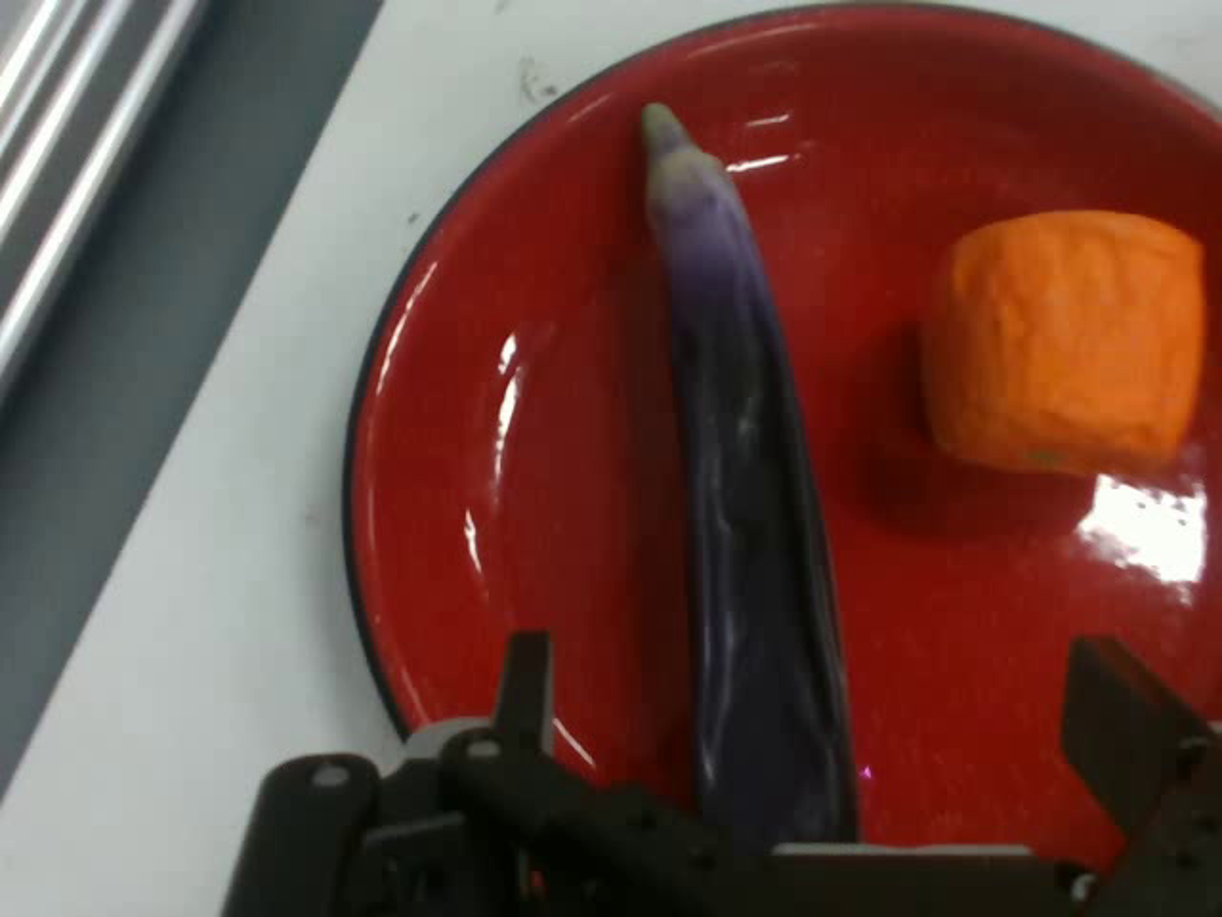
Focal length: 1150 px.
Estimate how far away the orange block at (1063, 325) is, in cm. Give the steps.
Actual span ≈ 5.7 cm
Opposite edges: (1063, 211), (1063, 474)
Span in pixels = 474 - 211 = 263 px
Distance = focal length * actual span / span in pixels = 1150 * 5.7 / 263 = 24.9 cm
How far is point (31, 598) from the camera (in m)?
0.334
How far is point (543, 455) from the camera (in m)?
0.306
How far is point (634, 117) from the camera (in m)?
0.311
